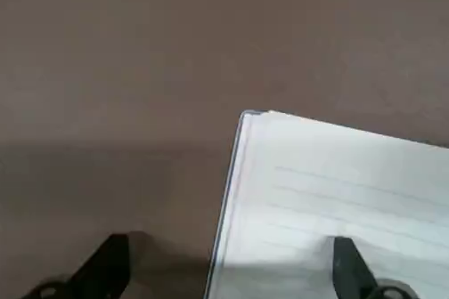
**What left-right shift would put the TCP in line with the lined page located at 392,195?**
Right 2.6 in

